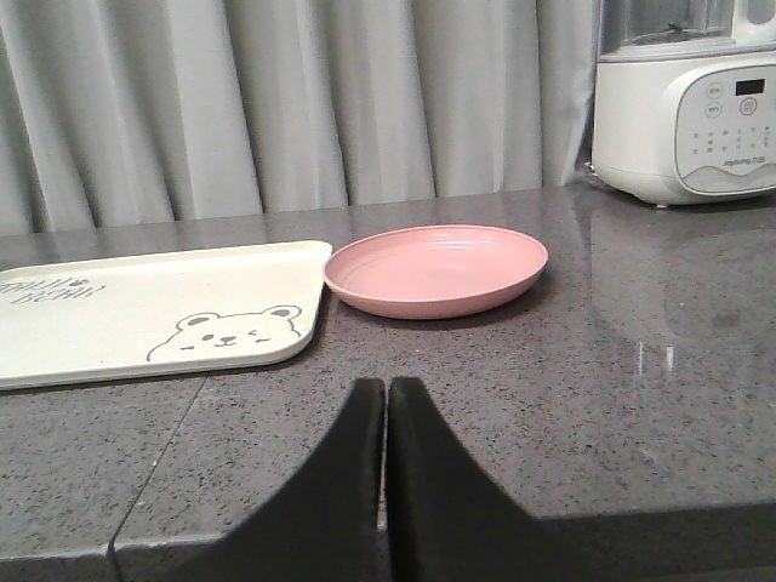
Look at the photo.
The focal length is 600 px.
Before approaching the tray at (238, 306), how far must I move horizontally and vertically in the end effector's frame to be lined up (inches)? 5.0 in left, 5.8 in down
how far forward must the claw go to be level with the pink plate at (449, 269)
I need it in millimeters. 426 mm
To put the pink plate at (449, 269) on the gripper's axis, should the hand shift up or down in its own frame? down
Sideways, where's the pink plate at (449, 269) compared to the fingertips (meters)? 0.063 m right
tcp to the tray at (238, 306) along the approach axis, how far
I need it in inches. 15.2 in
